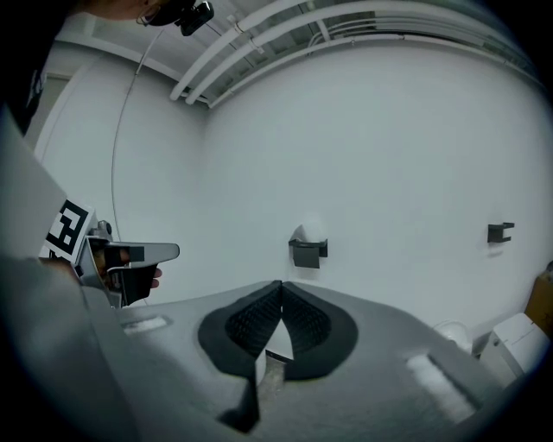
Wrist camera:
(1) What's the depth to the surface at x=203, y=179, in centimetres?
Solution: 122.0 centimetres
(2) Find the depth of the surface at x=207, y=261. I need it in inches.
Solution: 46.0 inches
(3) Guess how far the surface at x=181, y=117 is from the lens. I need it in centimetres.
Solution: 105.4 centimetres
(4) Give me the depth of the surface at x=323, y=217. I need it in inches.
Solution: 26.3 inches
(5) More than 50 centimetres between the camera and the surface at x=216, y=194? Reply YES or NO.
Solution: YES
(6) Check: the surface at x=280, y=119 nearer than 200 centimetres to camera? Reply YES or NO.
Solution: YES
